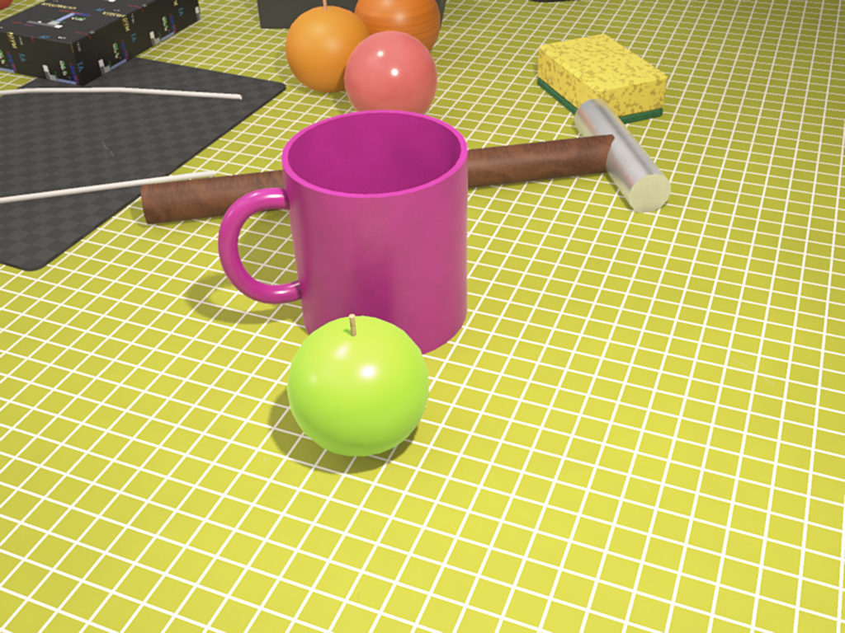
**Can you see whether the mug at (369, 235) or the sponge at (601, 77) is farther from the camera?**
the sponge

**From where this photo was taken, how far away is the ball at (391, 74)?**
620 millimeters

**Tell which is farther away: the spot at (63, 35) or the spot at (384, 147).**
the spot at (63, 35)

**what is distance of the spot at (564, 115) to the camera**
674 millimeters

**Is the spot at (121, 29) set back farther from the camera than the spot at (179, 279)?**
yes

